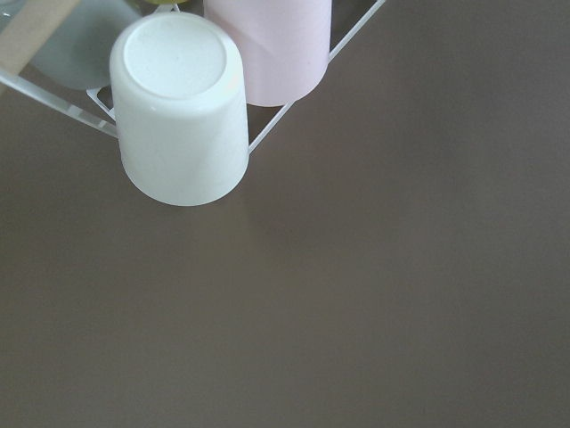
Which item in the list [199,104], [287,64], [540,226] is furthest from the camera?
[540,226]

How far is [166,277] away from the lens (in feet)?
1.131

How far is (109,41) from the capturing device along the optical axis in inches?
9.67

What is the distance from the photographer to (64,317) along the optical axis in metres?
0.350

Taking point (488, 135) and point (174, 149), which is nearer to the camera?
point (174, 149)

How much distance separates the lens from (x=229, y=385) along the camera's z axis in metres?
0.341

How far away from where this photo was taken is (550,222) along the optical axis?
1.068 ft

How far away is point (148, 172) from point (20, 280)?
215 millimetres

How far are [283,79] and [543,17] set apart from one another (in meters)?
0.239

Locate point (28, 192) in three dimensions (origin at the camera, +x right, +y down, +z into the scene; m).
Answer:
(-0.220, -0.021, 0.353)

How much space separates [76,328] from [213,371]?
12.2 centimetres

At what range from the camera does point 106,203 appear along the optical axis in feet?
1.144

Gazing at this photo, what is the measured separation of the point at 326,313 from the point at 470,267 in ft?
0.395

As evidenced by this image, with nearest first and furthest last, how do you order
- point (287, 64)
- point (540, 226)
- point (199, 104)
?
point (199, 104) → point (287, 64) → point (540, 226)

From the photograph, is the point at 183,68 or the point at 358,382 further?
the point at 358,382

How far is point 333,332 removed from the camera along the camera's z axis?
33.6cm

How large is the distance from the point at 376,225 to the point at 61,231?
0.263 meters

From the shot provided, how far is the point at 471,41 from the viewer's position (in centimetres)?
33.0

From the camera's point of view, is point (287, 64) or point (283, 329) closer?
point (287, 64)

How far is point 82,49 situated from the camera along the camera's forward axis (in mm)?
240

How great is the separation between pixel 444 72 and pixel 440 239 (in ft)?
0.438

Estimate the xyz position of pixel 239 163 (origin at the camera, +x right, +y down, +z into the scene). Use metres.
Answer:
(-0.027, -0.031, 0.242)

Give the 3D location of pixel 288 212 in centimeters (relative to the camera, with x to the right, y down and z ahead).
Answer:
(0.2, -0.3, 33.9)
